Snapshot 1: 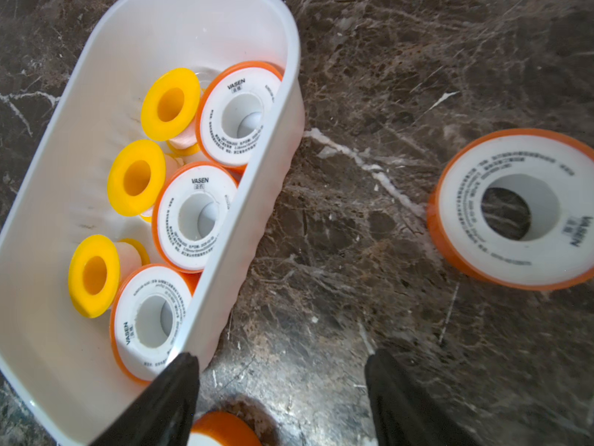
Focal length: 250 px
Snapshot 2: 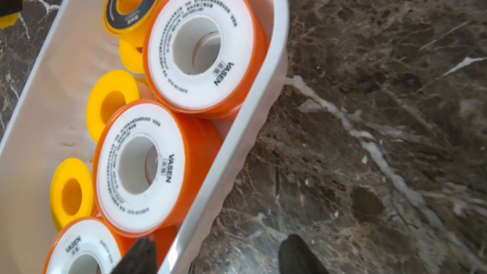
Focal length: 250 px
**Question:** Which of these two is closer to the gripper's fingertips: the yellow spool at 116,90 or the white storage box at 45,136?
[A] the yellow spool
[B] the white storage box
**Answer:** [A] the yellow spool

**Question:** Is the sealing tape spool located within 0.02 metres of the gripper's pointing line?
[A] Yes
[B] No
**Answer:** [B] No

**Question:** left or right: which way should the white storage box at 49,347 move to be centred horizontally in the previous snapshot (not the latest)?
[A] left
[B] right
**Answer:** [B] right

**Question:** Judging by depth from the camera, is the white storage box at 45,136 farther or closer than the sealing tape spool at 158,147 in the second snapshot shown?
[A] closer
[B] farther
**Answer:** [B] farther

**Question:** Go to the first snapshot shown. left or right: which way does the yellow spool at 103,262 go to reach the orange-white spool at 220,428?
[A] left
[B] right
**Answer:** [B] right

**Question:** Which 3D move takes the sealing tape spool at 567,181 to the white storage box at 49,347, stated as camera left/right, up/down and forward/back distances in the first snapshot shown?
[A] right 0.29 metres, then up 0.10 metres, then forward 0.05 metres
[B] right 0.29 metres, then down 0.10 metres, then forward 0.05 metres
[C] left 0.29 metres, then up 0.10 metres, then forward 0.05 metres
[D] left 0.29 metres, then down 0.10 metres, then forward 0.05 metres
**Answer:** [D] left 0.29 metres, then down 0.10 metres, then forward 0.05 metres

